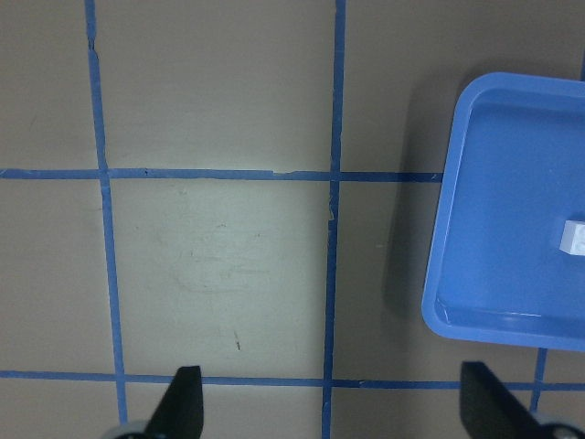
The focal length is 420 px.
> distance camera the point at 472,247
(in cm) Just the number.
44.9
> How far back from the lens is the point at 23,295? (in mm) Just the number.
474
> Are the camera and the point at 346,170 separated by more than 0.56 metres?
no
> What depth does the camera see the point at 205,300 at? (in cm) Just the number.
47.1
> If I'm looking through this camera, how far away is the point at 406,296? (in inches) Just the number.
18.3
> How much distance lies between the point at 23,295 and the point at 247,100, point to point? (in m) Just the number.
0.332
